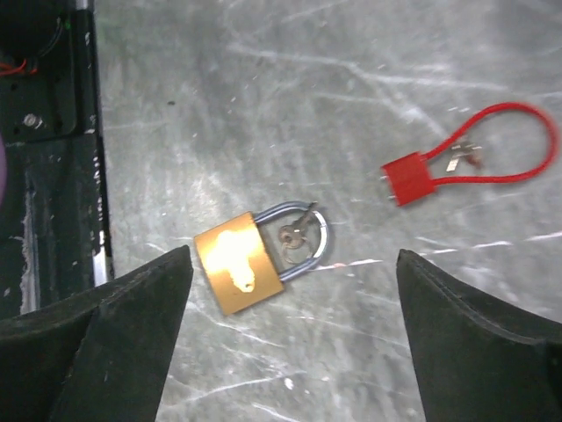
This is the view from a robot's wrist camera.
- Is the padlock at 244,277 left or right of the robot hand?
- Left
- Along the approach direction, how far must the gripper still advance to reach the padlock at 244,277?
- 0.066 meters
